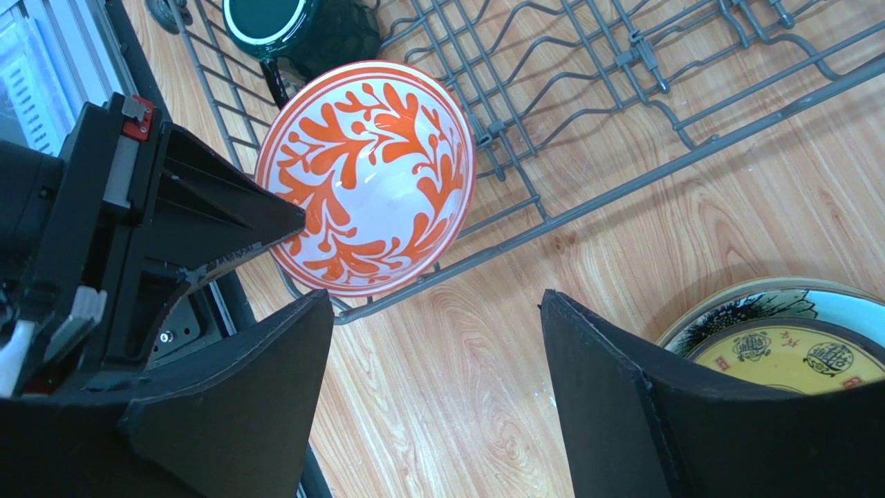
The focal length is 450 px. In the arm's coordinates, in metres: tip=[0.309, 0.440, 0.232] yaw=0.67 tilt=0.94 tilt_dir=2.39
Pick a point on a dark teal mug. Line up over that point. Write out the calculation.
Dark teal mug: pixel (305, 37)
Spot straight below the gripper: (491, 280)
Gap right in the image ≈ -0.114 m
Gap up in the image ≈ 0.165 m
Image right, in the arm's axes = (cos(yaw), sin(yaw)) = (cos(0.67), sin(0.67)) = (0.784, 0.621)
Image up, in the arm's axes = (-sin(yaw), cos(yaw)) = (-0.621, 0.784)
Move = gap right · image right + gap up · image up = -0.114 · (0.784, 0.621) + 0.165 · (-0.621, 0.784) = (-0.192, 0.059) m
Target = tip + move = (0.309, 0.440) + (-0.192, 0.059) = (0.117, 0.499) m
Distance to move = √((-0.192)² + 0.059²) = 0.201 m
Lined up already (within 0.02 m)? 0.201 ≥ 0.02, so no
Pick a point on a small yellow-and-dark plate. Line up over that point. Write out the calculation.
Small yellow-and-dark plate: pixel (800, 355)
Spot straight below the gripper: (491, 280)
Gap right in the image ≈ 0.200 m
Gap up in the image ≈ -0.047 m
Image right, in the arm's axes = (cos(yaw), sin(yaw)) = (cos(0.67), sin(0.67)) = (0.784, 0.621)
Image up, in the arm's axes = (-sin(yaw), cos(yaw)) = (-0.621, 0.784)
Move = gap right · image right + gap up · image up = 0.200 · (0.784, 0.621) + (-0.047) · (-0.621, 0.784) = (0.186, 0.087) m
Target = tip + move = (0.309, 0.440) + (0.186, 0.087) = (0.495, 0.527) m
Distance to move = √(0.186² + 0.087²) = 0.205 m
Lined up already (within 0.02 m)? 0.205 ≥ 0.02, so no
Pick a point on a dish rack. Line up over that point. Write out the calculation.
Dish rack: pixel (625, 43)
Spot straight below the gripper: (491, 280)
Gap right in the image ≈ 0.104 m
Gap up in the image ≈ 0.178 m
Image right, in the arm's axes = (cos(yaw), sin(yaw)) = (cos(0.67), sin(0.67)) = (0.784, 0.621)
Image up, in the arm's axes = (-sin(yaw), cos(yaw)) = (-0.621, 0.784)
Move = gap right · image right + gap up · image up = 0.104 · (0.784, 0.621) + 0.178 · (-0.621, 0.784) = (-0.029, 0.204) m
Target = tip + move = (0.309, 0.440) + (-0.029, 0.204) = (0.280, 0.644) m
Distance to move = √((-0.029)² + 0.204²) = 0.206 m
Lined up already (within 0.02 m)? 0.206 ≥ 0.02, so no
